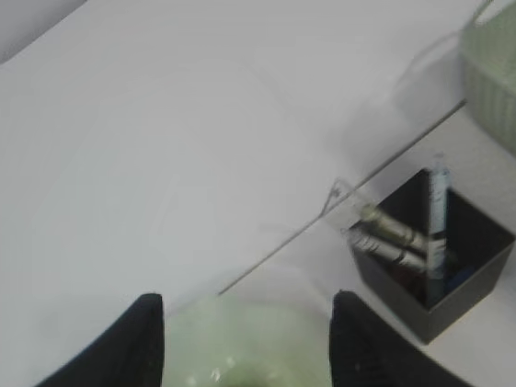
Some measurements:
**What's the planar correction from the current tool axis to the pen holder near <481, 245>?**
Right 0.157 m, down 0.059 m.

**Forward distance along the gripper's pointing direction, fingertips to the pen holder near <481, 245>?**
Roughly 0.171 m.

